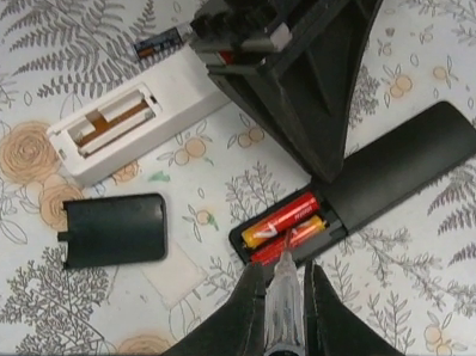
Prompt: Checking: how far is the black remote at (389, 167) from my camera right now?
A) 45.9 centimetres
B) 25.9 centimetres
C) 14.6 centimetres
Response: B

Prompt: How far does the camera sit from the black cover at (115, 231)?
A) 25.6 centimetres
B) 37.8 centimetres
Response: A

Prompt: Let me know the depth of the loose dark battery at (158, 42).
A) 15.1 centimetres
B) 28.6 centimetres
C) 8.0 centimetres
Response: B

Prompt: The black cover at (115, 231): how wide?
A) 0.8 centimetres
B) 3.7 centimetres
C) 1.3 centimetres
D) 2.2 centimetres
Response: B

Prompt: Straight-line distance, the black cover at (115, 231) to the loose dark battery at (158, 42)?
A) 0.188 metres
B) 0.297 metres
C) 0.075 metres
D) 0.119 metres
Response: D

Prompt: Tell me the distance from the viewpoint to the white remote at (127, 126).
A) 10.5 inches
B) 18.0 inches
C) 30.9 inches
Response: A

